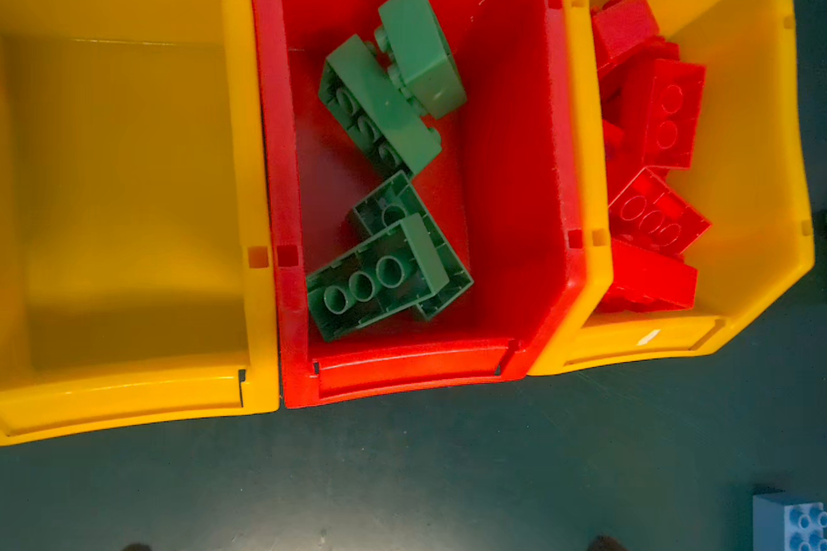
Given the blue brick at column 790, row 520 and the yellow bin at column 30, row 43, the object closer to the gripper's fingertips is the yellow bin.
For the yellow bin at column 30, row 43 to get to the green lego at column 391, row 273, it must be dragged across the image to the right.
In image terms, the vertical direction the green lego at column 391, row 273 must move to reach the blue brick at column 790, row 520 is down.
